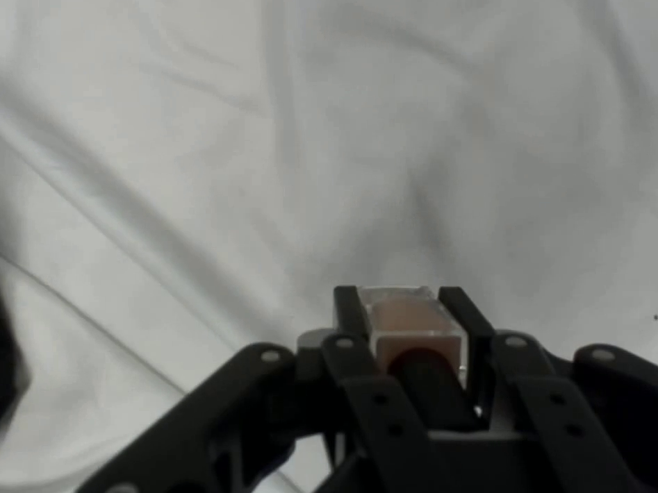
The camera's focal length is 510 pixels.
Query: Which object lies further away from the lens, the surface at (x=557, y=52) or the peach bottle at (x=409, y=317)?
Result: My answer is the surface at (x=557, y=52).
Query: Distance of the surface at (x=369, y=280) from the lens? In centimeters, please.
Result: It's 25.3cm away.
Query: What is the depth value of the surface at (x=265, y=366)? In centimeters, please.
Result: It's roughly 11.4cm from the lens.
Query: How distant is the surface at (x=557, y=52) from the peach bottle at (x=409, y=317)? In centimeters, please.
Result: I'd say 15.3cm.
